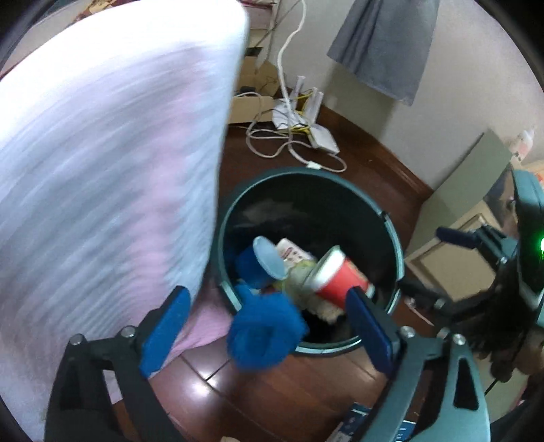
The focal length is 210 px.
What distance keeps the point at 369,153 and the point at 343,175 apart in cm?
22.2

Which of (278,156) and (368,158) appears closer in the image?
(278,156)

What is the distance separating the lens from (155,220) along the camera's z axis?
0.082 metres

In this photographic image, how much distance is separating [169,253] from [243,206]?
16.9 cm

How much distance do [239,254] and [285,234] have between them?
10.4 centimetres

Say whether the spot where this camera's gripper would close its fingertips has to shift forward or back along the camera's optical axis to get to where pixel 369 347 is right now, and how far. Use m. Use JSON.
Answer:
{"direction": "back", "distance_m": 0.053}

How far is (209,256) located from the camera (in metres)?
0.204

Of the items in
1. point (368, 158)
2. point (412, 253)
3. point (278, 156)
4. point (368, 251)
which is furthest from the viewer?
point (368, 158)

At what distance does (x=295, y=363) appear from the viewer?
1.215 feet

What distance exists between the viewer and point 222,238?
22.0cm

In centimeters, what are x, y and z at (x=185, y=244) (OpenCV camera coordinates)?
(-4.7, 0.8, 11.6)

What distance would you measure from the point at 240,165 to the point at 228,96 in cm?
55.9

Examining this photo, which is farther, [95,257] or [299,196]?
[299,196]

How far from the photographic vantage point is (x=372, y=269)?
28.8cm

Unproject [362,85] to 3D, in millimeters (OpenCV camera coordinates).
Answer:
(371, -556, 586)

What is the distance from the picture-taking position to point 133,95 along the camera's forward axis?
39mm

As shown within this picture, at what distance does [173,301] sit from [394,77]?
66.0 cm

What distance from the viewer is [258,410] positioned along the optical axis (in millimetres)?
308

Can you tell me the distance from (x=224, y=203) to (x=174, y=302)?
0.159 metres

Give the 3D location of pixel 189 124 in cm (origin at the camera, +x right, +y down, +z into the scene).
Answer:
(-2.7, -3.7, 6.3)

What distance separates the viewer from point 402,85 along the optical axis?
0.367 m

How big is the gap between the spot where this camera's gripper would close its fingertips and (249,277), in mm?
201

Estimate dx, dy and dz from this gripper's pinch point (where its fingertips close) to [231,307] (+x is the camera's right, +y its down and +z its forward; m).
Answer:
(-0.032, 0.036, 0.052)

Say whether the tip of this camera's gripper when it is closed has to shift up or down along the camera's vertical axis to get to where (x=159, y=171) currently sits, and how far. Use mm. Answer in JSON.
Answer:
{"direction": "up", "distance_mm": 57}

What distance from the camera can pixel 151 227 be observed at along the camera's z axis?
84 millimetres

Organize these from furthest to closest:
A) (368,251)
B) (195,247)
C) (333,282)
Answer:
(368,251) → (333,282) → (195,247)

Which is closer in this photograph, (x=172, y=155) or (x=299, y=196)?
(x=172, y=155)
